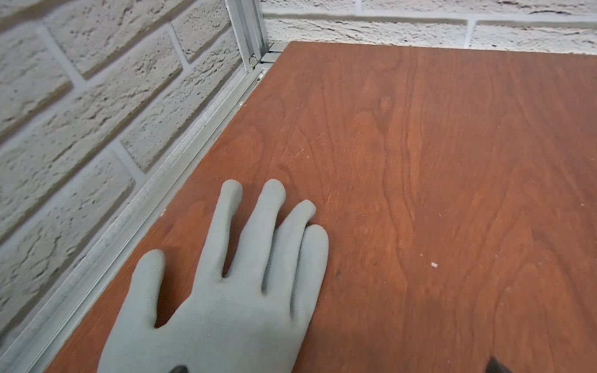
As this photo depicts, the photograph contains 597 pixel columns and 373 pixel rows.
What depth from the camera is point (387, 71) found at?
330mm

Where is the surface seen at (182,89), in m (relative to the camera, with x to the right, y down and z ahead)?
(-0.129, -0.103, 0.370)

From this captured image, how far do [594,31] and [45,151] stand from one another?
545 millimetres

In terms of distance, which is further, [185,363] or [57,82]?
[57,82]

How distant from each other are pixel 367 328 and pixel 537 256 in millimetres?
113

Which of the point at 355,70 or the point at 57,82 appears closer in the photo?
the point at 57,82

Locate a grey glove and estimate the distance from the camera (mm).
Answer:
[221,322], 154 mm

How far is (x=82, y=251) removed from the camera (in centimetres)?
27.8

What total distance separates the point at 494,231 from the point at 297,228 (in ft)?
0.423

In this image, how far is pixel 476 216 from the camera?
0.610 feet

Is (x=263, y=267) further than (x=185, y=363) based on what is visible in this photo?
Yes

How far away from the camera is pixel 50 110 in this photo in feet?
0.812

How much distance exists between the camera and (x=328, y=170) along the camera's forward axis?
0.243 metres

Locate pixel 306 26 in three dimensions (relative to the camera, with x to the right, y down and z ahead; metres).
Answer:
(0.015, -0.210, 0.436)

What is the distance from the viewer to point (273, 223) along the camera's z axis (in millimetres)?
193

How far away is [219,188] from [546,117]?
0.943 ft

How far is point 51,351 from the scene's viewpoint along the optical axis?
225 mm

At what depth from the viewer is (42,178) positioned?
247 mm
